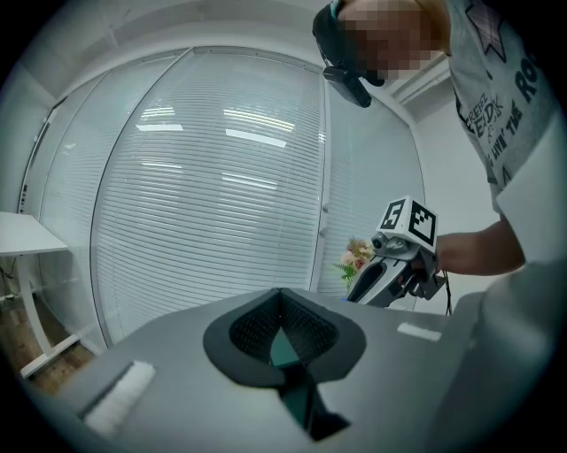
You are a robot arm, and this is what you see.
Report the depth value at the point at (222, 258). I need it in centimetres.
Roughly 46.8 centimeters
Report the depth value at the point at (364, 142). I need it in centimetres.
Roughly 68.8 centimeters
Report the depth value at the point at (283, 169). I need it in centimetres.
Roughly 54.4 centimeters
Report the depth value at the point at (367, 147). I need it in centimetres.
Roughly 68.9 centimeters
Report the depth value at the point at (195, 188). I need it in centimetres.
Roughly 45.1 centimeters
